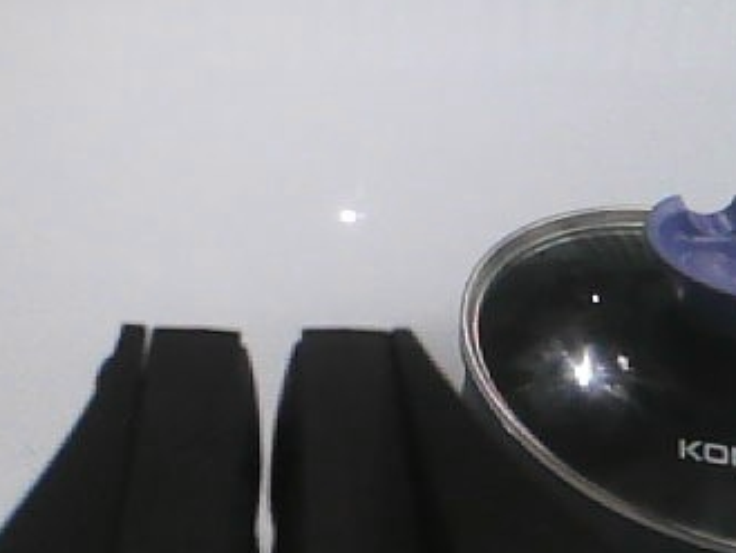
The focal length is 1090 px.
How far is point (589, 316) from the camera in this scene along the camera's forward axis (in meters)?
0.406

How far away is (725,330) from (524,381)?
66 mm

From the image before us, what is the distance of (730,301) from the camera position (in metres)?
0.359

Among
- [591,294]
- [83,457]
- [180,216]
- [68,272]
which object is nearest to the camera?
[83,457]

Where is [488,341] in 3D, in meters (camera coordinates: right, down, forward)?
(0.042, 0.022, 0.402)

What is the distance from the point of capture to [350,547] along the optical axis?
0.088 meters

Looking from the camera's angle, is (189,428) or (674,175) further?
(674,175)

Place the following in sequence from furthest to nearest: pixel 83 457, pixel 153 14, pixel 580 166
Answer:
pixel 153 14 → pixel 580 166 → pixel 83 457

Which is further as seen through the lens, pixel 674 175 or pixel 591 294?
pixel 674 175

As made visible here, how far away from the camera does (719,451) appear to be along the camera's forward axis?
35.5cm

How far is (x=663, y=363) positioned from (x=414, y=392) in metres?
0.287

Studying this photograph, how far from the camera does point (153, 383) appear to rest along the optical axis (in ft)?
0.343

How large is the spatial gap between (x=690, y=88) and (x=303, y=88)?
0.835 feet

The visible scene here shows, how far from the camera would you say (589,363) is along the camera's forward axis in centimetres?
38.4

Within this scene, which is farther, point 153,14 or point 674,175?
point 153,14

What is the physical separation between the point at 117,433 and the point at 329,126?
22.81 inches

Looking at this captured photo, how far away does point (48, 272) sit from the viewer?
1.770ft

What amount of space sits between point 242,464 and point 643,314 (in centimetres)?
32.3

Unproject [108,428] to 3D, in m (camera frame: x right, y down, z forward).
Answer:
(-0.023, 0.013, 0.097)

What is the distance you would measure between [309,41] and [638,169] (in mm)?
241

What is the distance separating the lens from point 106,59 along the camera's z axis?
710mm

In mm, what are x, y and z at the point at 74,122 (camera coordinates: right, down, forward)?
(-178, -93, 649)

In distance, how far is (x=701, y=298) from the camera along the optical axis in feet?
1.195
